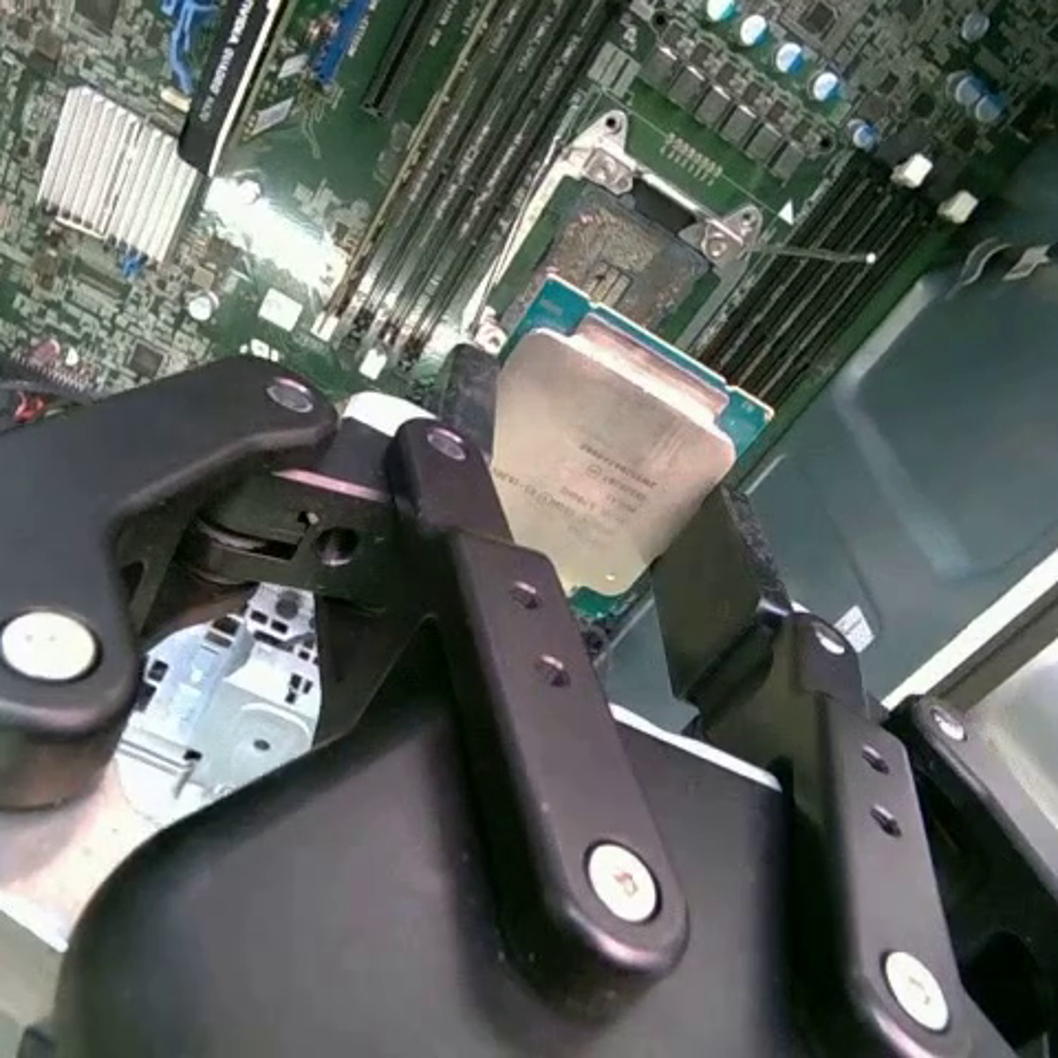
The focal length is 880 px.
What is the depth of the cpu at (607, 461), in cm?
15.4
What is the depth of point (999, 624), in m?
0.198
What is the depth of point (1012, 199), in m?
0.279
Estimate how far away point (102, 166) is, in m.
0.284
